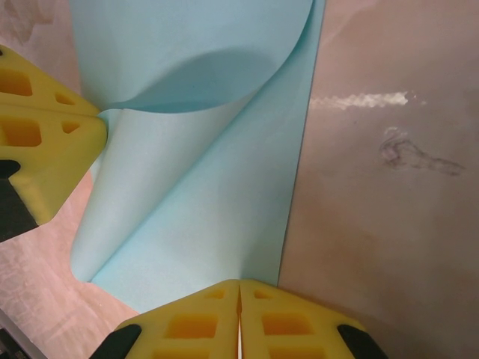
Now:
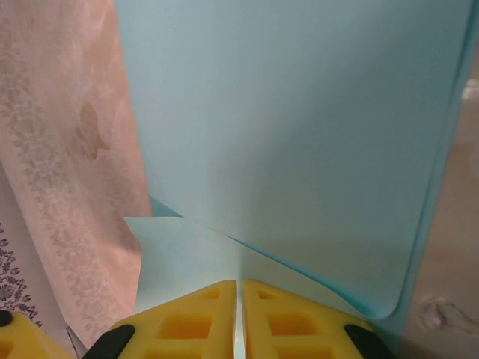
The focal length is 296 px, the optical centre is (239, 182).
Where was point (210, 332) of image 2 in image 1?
on the gripper
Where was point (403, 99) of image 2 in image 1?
out of view
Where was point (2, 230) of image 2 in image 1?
out of view
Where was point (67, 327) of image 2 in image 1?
out of view
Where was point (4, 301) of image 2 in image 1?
out of view
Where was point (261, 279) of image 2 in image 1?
moved
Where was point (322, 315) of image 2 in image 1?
on the gripper
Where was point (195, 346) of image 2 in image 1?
on the gripper
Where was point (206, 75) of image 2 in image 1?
out of view
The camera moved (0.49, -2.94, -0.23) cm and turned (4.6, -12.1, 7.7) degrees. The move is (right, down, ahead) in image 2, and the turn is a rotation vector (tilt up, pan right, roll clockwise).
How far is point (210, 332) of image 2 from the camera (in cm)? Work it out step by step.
Match in image 1: it moves with the camera, so can't triangulate
Depth by eye ~ 6.1 cm
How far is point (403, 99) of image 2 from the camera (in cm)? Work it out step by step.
Match in image 1: out of view, so can't triangulate
Depth by eye ~ 4.7 cm
